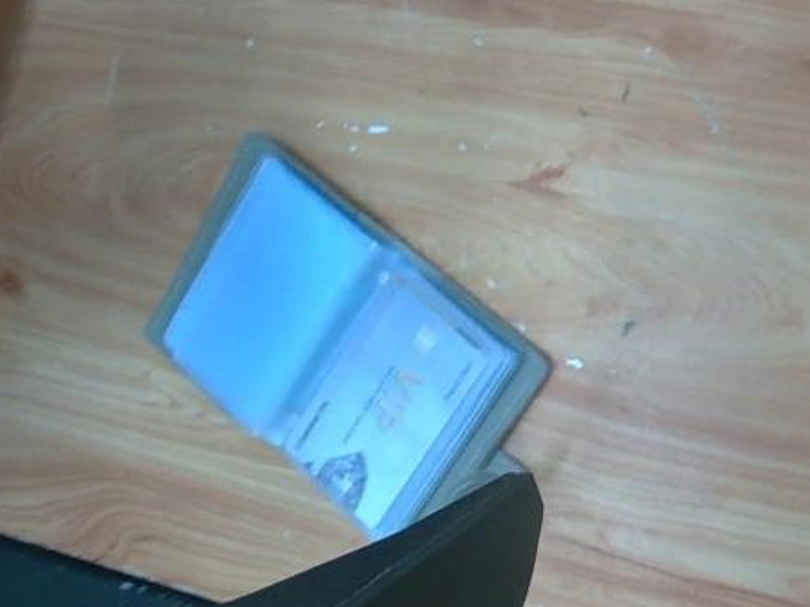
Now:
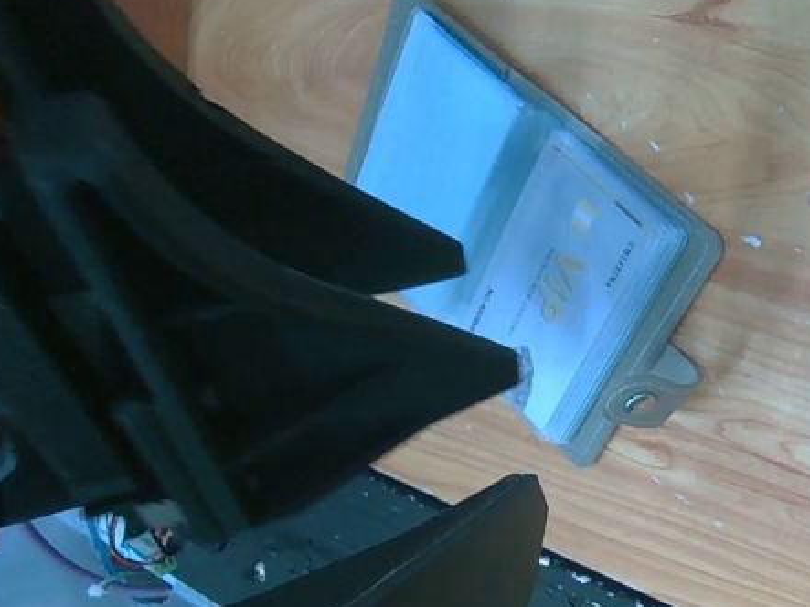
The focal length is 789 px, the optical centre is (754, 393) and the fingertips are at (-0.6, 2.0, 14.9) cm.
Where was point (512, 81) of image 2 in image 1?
[360, 221]
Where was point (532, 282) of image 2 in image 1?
[371, 395]
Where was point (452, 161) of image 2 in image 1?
[294, 288]
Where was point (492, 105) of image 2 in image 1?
[339, 240]
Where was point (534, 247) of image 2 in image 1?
[375, 365]
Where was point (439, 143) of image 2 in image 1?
[281, 270]
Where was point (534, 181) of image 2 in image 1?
[374, 308]
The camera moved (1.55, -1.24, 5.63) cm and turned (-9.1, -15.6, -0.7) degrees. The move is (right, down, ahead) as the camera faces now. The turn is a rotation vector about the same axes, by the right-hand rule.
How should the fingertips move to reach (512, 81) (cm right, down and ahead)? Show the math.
In image 1: (360, 221)
Lens distortion: small
Corrected for the turn = (360, 221) rotated by (9.1, 15.6, 0.7) degrees = (593, 102)
Parallax in x = 593 - 512 = 81 px
Pixels from centre = 593 - 754 = -161 px
Depth = (focal length * move right - pixels from centre * move ahead) / parallax = (789 * 1.55 - (-161) * 5.63) / 81 = (1222.95 - (-906.43)) / 81 = 2129.38 / 81 = 26.3 cm
Right of the camera = (x - centre x) * depth / focal length = (512 - 754) * 26.3 / 789 = -8.1 cm
Down from the camera = (y - centre y) * depth / focal length = (81 - 393) * 26.3 / 789 = -10.4 cm
From the fingertips = (right, down, depth) - fingertips = (-8.1, -10.4, 26.3) - (-0.6, 2.0, 14.9) = (-7.5, -12.4, 11.4) cm
If I closed now, would that point be between the fingertips? no
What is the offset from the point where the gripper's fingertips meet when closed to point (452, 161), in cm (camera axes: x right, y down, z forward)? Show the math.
In image 1: (294, 288)
Lens distortion: small
Corrected for the turn = (294, 288) rotated by (9.1, 15.6, 0.7) degrees = (540, 171)
Parallax in x = 540 - 452 = 88 px
Pixels from centre = 540 - 754 = -214 px
Depth = (focal length * move right - pixels from centre * move ahead) / parallax = (789 * 1.55 - (-214) * 5.63) / 88 = (1222.95 - (-1204.82)) / 88 = 2427.77 / 88 = 27.6 cm
Right of the camera = (x - centre x) * depth / focal length = (452 - 754) * 27.6 / 789 = -10.6 cm
Down from the camera = (y - centre y) * depth / focal length = (161 - 393) * 27.6 / 789 = -8.1 cm
From the fingertips = (right, down, depth) - fingertips = (-10.6, -8.1, 27.6) - (-0.6, 2.0, 14.9) = (-10.0, -10.1, 12.7) cm
If I closed now, would that point be between the fingertips? no
